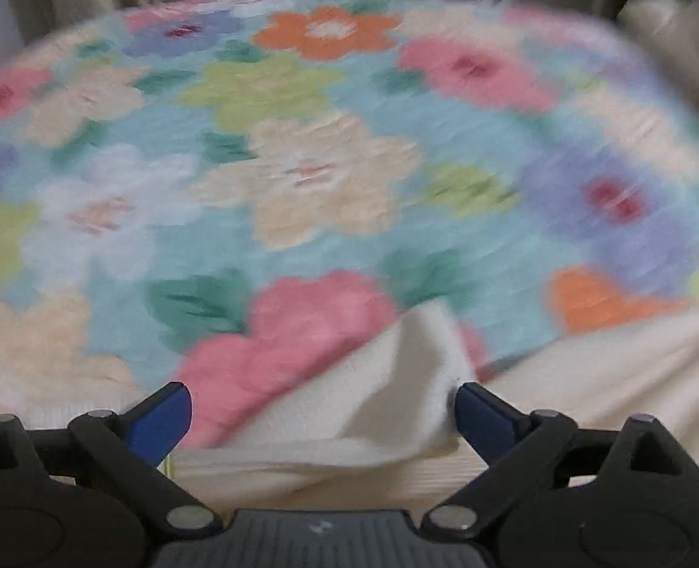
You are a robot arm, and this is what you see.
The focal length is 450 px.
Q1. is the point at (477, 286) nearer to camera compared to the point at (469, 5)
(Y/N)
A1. Y.

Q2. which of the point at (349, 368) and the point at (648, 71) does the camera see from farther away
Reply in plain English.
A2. Of the point at (349, 368) and the point at (648, 71), the one sitting further away is the point at (648, 71).

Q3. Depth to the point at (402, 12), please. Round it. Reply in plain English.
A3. From where the picture was taken, the point at (402, 12) is about 0.52 metres away.

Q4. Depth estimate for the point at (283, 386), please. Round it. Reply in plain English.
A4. Looking through the camera, the point at (283, 386) is about 0.19 metres away.

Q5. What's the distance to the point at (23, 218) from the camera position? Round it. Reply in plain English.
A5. The estimated depth of the point at (23, 218) from the camera is 0.26 metres.

